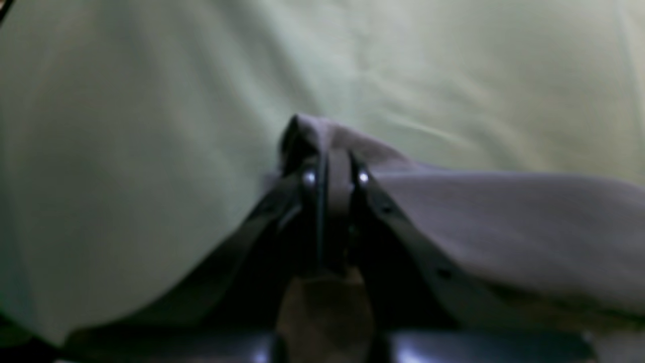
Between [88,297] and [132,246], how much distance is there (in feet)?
0.126

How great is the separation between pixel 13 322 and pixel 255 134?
19.0cm

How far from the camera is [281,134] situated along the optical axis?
0.627 ft

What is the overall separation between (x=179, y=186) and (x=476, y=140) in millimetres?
210

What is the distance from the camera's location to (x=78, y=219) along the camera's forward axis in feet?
0.587

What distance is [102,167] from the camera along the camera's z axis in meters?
0.188

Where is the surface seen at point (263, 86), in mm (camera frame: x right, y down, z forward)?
(-48, -73, 204)

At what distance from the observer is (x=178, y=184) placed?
0.609ft

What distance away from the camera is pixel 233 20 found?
0.712 feet

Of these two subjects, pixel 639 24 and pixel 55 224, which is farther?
pixel 639 24

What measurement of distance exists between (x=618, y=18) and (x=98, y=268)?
444 millimetres

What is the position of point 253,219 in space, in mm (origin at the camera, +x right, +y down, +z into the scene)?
(-22, 10, 80)

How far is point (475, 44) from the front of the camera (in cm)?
21.6

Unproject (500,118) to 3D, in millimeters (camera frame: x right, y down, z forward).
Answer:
(127, -49, 201)

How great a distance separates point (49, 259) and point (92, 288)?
36 mm

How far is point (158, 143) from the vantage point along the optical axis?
0.631ft

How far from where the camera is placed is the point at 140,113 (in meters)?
0.198

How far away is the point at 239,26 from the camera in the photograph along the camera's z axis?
21.6 cm

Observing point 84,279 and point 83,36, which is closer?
point 84,279

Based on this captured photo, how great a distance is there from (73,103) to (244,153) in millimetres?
136
